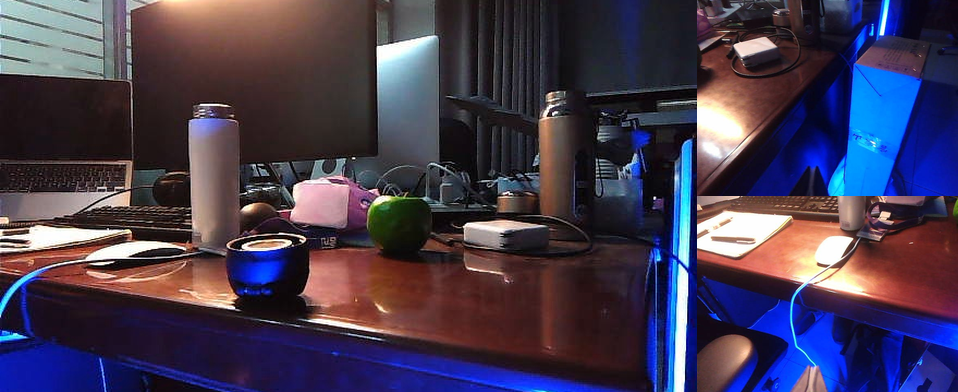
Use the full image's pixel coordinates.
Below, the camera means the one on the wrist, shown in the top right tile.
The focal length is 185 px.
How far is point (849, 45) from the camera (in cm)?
49.2
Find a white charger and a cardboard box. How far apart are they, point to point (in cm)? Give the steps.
White charger: at (756, 50), depth ~ 39.2 cm
Cardboard box: at (882, 118), depth ~ 36.6 cm
Offset in the image plane ~ 29.4 cm
Depth offset = 39.2 - 36.6 = 2.6 cm
Distance = sqrt(offset in the image plane**2 + depth offset**2) = sqrt(29.4**2 + 2.6**2) = 29.5 cm
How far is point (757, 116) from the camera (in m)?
0.271
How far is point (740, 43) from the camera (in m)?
0.423
